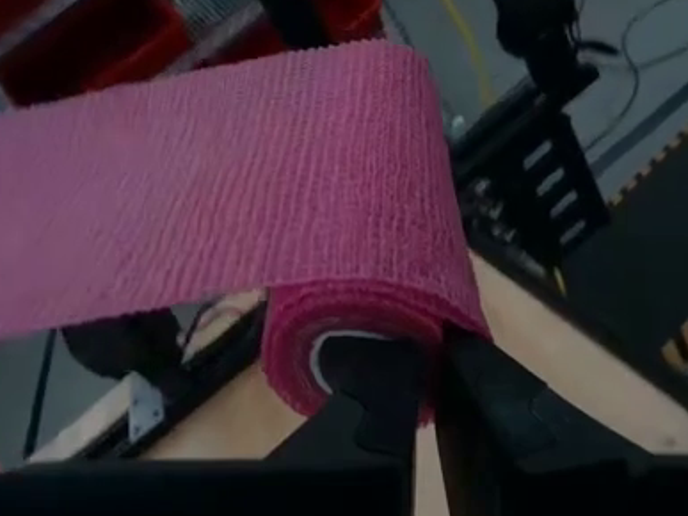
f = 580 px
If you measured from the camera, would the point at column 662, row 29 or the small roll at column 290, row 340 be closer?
The small roll at column 290, row 340.
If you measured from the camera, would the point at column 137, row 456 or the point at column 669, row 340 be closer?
The point at column 137, row 456.
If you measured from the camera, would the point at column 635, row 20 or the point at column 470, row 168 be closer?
The point at column 470, row 168.
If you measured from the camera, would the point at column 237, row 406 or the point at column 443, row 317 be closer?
The point at column 443, row 317.
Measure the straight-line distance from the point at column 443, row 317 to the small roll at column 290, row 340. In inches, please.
Approx. 1.0 inches.
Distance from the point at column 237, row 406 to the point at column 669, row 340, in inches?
Approx. 38.4 inches.
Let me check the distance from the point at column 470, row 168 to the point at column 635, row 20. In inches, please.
Approx. 81.8 inches.
